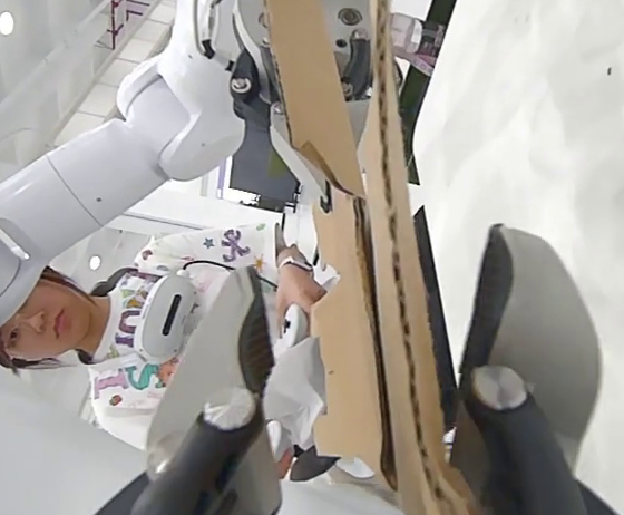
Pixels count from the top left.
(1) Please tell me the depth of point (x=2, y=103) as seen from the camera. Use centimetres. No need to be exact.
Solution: The camera is 557 centimetres from point (x=2, y=103).
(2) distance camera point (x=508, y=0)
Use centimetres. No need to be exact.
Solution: Somewhere near 44 centimetres.
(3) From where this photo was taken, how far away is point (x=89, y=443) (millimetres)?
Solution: About 472 millimetres from the camera.
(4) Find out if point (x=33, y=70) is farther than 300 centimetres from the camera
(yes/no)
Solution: Yes.
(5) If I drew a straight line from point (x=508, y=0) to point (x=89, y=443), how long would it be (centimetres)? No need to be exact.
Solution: Roughly 52 centimetres in a straight line.
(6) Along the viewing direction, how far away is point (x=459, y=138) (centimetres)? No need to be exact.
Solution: I'd estimate 53 centimetres.
